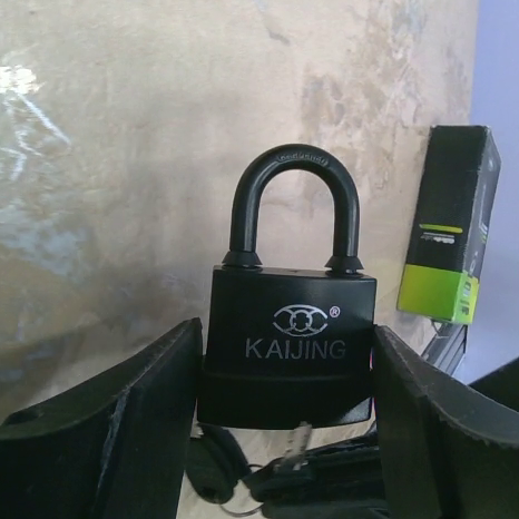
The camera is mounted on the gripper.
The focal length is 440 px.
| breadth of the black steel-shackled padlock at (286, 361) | 5 centimeters |
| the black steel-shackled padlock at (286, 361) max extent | 9 centimeters |
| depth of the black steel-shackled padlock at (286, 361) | 13 centimeters |
